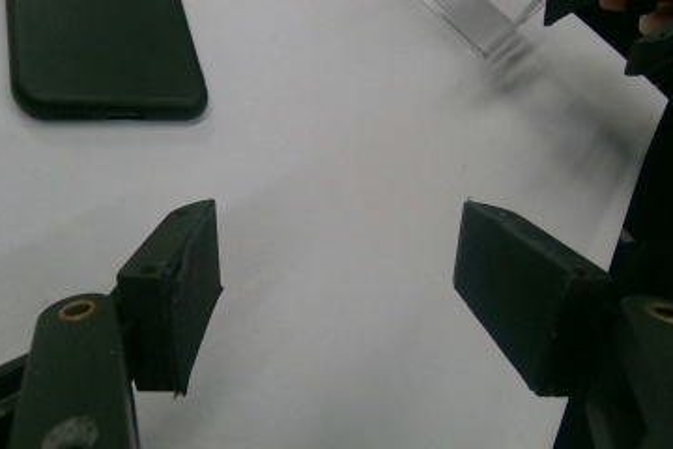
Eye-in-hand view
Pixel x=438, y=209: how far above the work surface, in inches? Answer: 0.0
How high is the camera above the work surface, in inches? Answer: 6.0
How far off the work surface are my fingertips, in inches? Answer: 2.5
